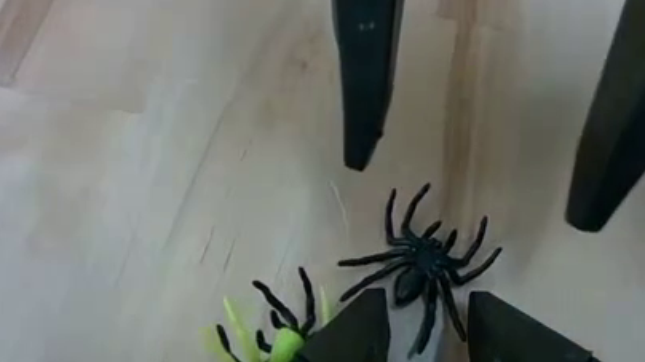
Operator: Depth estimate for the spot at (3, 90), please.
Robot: Its depth is about 0.133 m.
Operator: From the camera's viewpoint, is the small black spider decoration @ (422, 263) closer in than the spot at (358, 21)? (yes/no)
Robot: no
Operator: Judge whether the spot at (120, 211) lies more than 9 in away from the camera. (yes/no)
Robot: no
